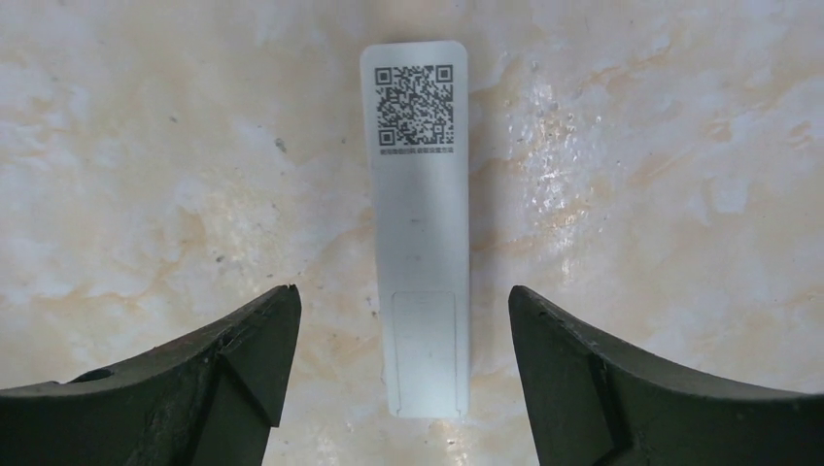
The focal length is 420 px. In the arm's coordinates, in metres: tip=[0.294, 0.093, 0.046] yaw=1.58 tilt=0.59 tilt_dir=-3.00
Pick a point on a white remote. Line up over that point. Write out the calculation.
White remote: at (413, 73)
Going straight down, the gripper lands at: (404, 280)
Offset right in the picture ≈ 0.004 m
Offset up in the picture ≈ 0.074 m
Picture right, in the arm's axes = (cos(yaw), sin(yaw)) = (cos(1.58), sin(1.58)) = (-0.009, 1.000)
Picture up, in the arm's axes = (-sin(yaw), cos(yaw)) = (-1.000, -0.009)
Move = offset right · picture right + offset up · picture up = 0.004 · (-0.009, 1.000) + 0.074 · (-1.000, -0.009) = (-0.074, 0.003) m
Goal = tip + move = (0.294, 0.093) + (-0.074, 0.003) = (0.220, 0.096) m
Distance to move = √((-0.074)² + 0.003²) = 0.074 m
Lined up before moving (within 0.02 m)? 0.074 ≥ 0.02, so no
